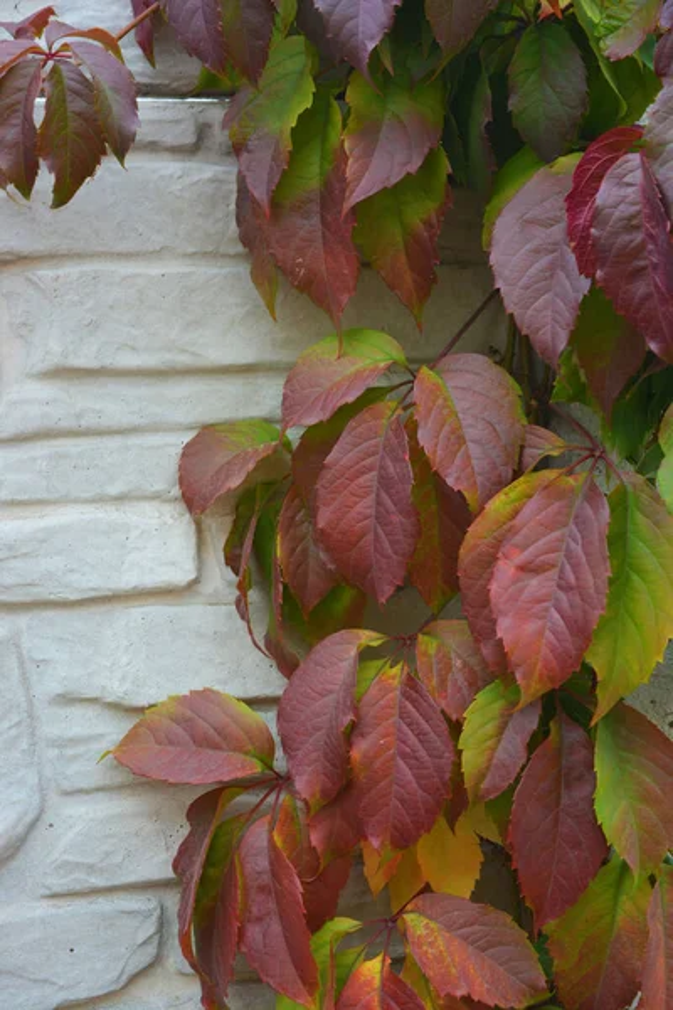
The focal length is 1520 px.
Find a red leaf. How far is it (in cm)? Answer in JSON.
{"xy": [552, 581], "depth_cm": 61.7}
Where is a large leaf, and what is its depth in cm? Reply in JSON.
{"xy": [317, 212], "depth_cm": 67.8}
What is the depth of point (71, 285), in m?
0.71
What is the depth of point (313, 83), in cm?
66.7
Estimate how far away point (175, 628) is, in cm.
72.9
